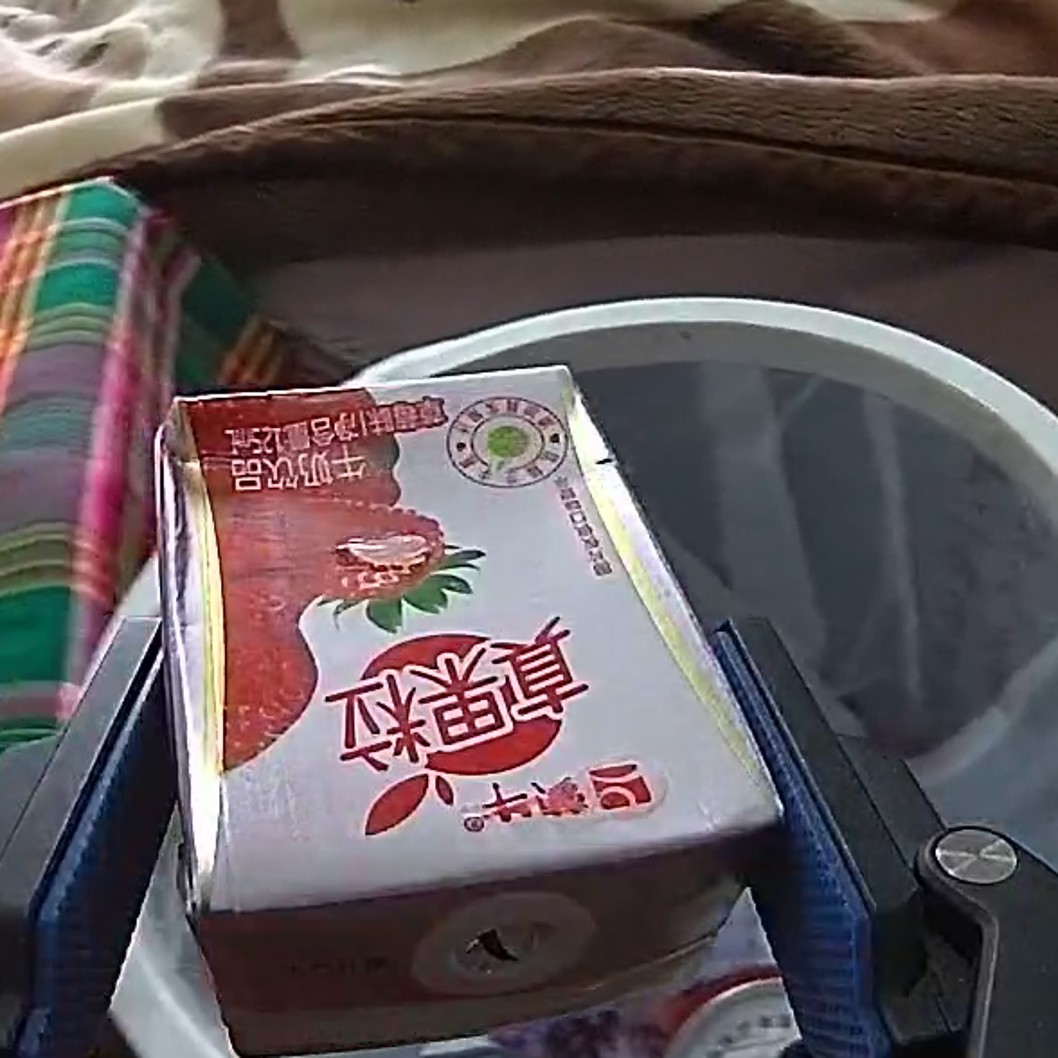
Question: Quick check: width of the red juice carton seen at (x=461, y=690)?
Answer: 5.0 cm.

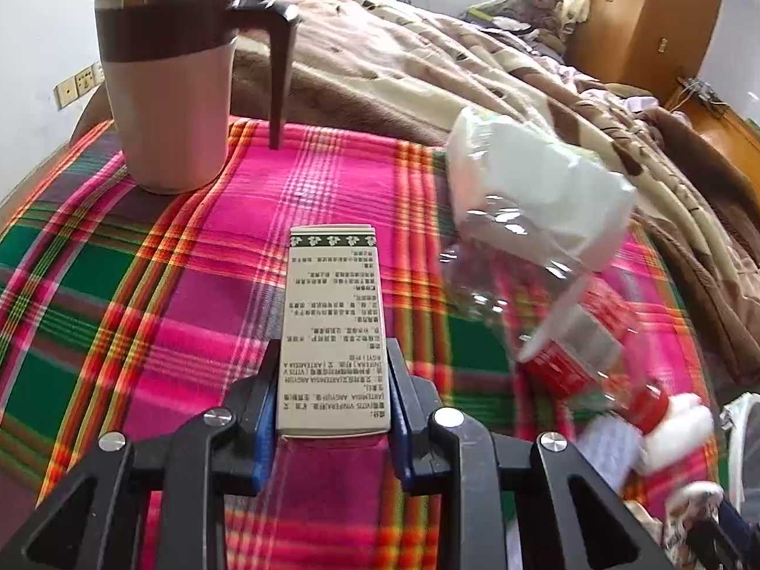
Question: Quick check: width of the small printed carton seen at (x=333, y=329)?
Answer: 3.0 cm.

